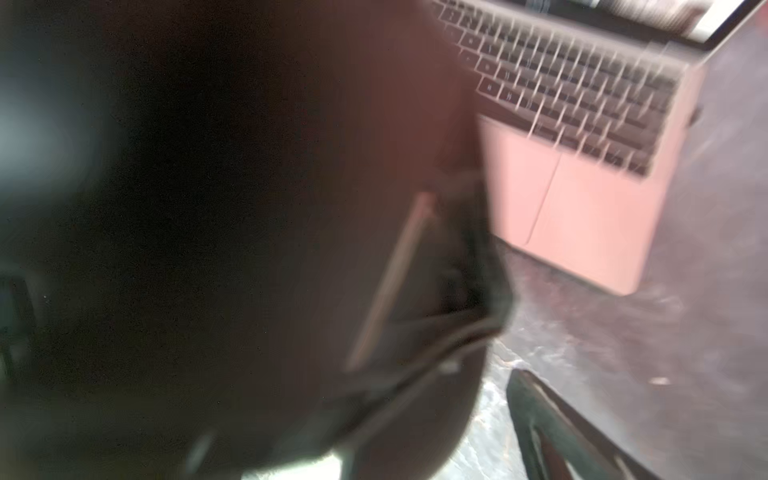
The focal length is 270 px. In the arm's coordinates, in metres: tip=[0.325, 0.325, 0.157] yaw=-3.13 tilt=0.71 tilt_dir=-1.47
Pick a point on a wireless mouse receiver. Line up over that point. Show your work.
Wireless mouse receiver: pixel (696, 114)
Going straight down, the gripper lands at: (393, 341)
Error right in the picture ≈ 0.276 m
Error up in the picture ≈ 0.186 m
Picture right, in the arm's axes = (cos(yaw), sin(yaw)) = (cos(-3.13), sin(-3.13)) = (-1.000, -0.012)
Picture up, in the arm's axes = (-sin(yaw), cos(yaw)) = (0.012, -1.000)
Move = error right × picture right + error up × picture up = 0.276 × (-1.000, -0.012) + 0.186 × (0.012, -1.000) = (-0.274, -0.189) m
New position = tip + move = (0.325, 0.325) + (-0.274, -0.189) = (0.051, 0.136) m
Length of the move = √((-0.274)² + (-0.189)²) = 0.333 m
Lined up before moving (within 0.02 m)? 0.333 ≥ 0.02, so no
